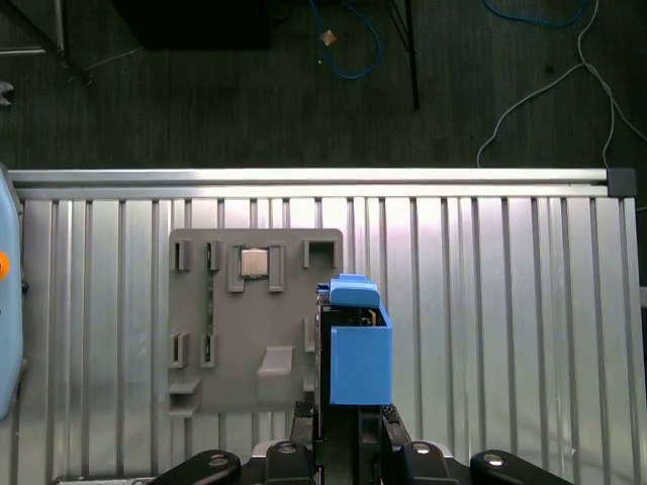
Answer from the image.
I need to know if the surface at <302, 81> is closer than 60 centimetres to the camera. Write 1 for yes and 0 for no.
0

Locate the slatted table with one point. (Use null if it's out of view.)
<486, 303>

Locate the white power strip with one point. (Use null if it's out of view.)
null

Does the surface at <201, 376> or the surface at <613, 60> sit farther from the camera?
The surface at <613, 60>.

